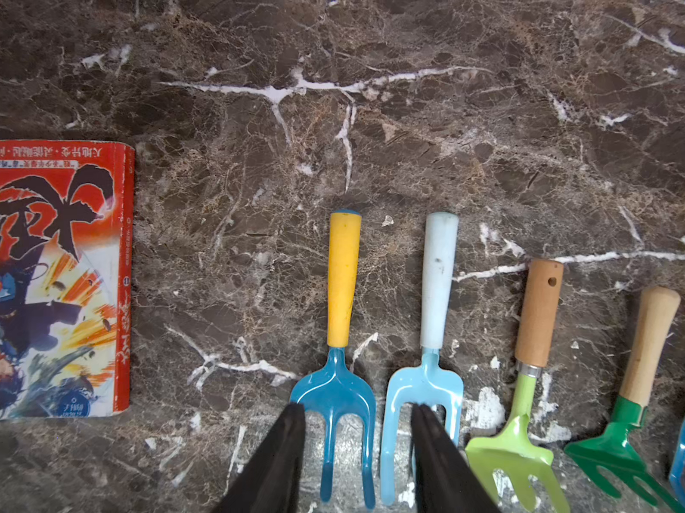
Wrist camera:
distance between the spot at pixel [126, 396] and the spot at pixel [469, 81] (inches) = 15.0
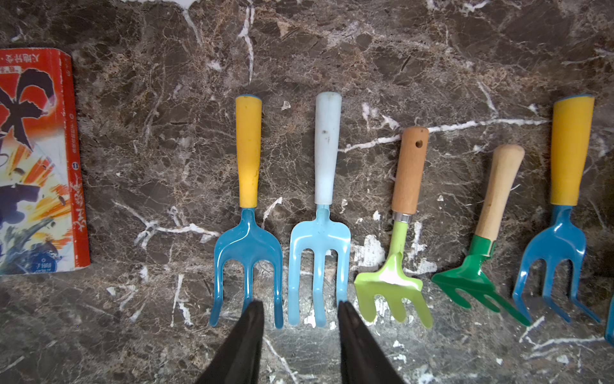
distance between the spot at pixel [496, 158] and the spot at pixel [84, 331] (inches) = 18.1
